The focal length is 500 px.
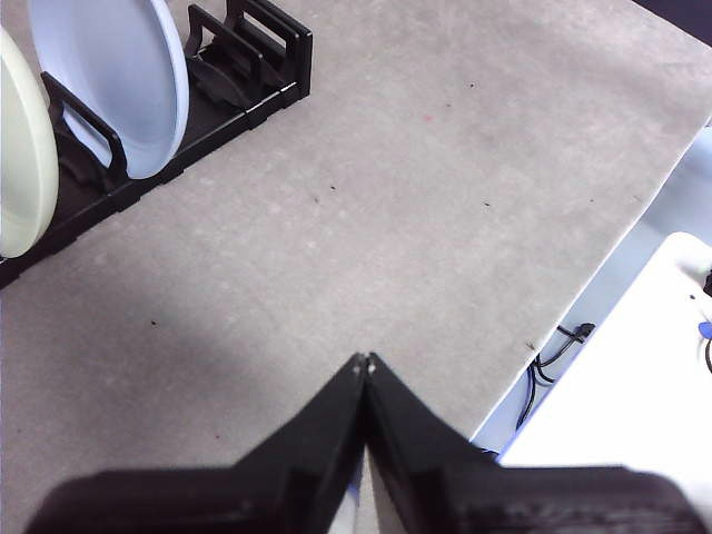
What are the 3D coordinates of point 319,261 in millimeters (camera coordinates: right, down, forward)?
(-41, -6, 468)

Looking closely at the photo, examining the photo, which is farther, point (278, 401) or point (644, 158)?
point (644, 158)

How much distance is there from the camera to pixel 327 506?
8.0cm

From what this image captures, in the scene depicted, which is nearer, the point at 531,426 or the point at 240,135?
the point at 531,426

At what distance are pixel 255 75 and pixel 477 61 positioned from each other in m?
0.301

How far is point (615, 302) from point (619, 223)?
0.089m

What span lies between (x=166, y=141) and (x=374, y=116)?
23.7 cm

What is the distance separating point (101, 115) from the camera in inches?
18.37

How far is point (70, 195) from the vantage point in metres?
0.454

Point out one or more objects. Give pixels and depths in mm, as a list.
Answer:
- rack (239, 68): 552 mm

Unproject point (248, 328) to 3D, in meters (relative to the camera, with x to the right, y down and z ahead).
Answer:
(-0.097, 0.051, 0.424)

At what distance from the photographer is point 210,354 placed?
40.9 centimetres

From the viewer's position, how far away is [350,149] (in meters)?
0.545

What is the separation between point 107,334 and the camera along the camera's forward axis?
0.407 metres

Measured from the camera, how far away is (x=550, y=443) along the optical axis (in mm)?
418

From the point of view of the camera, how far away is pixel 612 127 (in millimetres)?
627

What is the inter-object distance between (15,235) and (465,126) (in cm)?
45.8
